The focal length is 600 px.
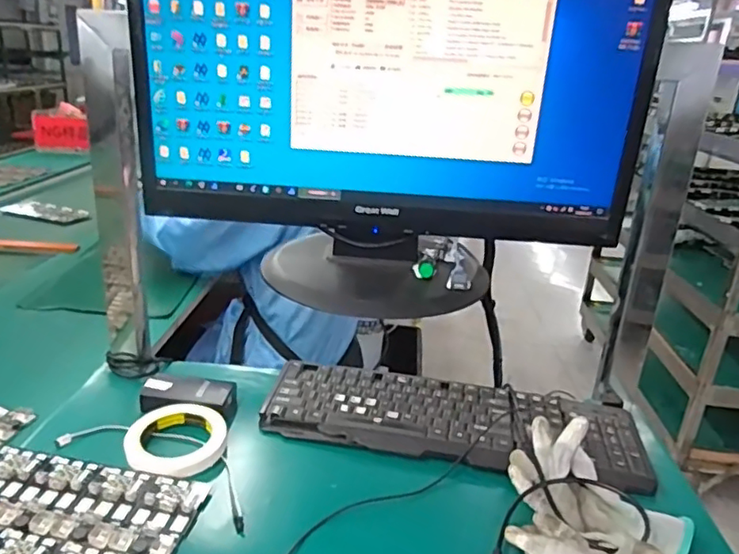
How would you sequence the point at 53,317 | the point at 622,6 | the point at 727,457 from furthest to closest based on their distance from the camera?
1. the point at 727,457
2. the point at 53,317
3. the point at 622,6

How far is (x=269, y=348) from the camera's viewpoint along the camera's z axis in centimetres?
120.1

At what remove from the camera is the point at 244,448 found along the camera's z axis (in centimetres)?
65.1

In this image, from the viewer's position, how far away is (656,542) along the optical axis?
0.541 m

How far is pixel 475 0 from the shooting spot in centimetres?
56.4

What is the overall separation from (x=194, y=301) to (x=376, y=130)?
63.4cm

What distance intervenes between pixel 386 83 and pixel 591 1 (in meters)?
0.199

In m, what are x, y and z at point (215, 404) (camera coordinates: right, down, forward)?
(-0.181, 0.149, 0.697)

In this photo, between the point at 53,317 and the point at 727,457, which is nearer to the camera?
the point at 53,317

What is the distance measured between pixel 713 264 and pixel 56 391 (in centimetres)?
190.7

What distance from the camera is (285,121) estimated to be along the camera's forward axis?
614mm

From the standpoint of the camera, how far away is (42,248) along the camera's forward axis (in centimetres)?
128.8

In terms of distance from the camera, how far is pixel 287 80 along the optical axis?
0.601 meters

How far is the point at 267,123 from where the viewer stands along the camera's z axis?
616 mm

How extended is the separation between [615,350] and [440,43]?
41.8cm

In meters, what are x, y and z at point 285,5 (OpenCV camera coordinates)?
(-0.080, -0.259, 0.576)

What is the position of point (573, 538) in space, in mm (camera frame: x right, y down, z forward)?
(175, 224, 514)

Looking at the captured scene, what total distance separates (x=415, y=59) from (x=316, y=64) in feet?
0.316

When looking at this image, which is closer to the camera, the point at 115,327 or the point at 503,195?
the point at 503,195

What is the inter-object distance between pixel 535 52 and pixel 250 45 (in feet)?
0.896

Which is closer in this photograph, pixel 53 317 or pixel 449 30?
pixel 449 30

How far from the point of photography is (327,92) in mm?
599

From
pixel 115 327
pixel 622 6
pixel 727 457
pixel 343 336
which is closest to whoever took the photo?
pixel 622 6
